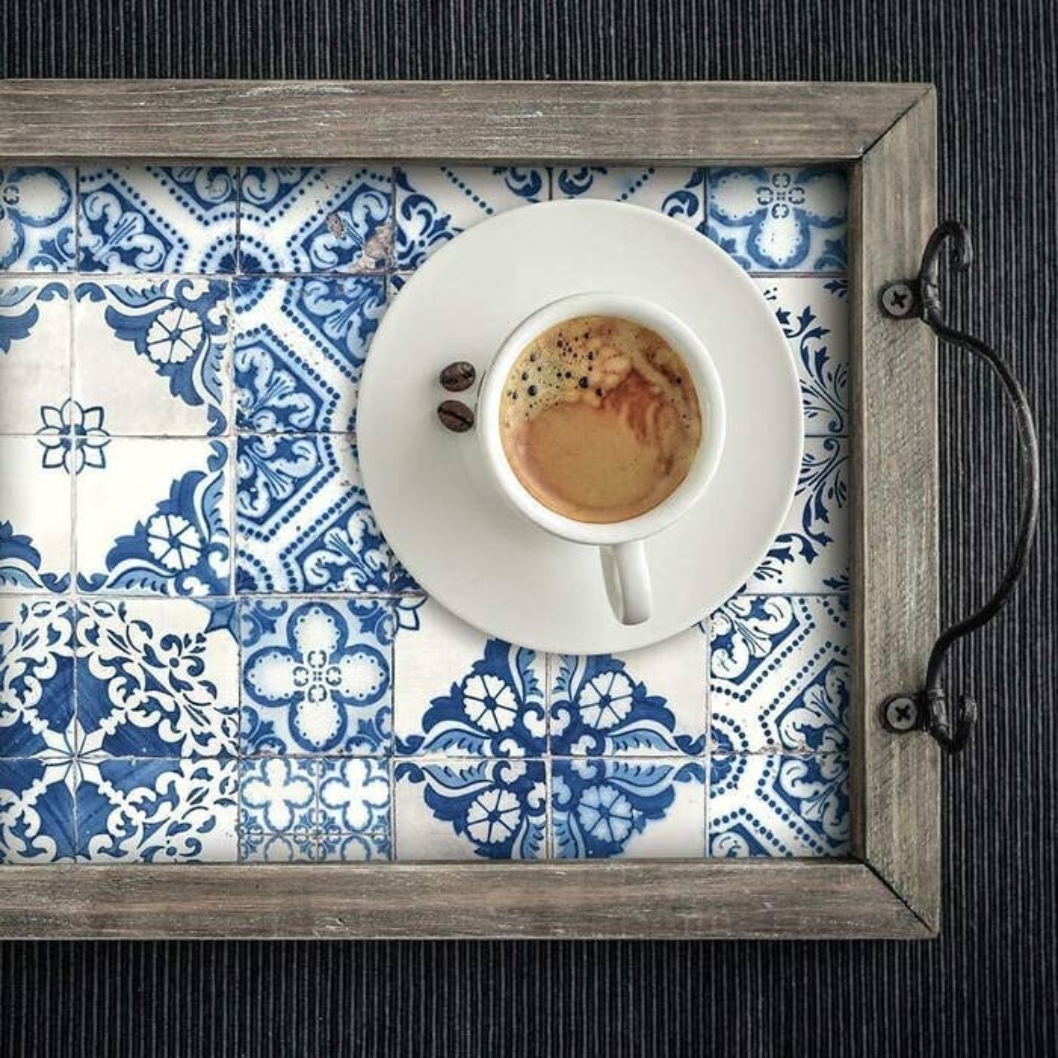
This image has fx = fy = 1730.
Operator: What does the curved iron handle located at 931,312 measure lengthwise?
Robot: 16.3 cm
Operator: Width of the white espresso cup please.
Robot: 7.0 cm
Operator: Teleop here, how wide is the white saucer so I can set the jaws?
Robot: 13.9 cm
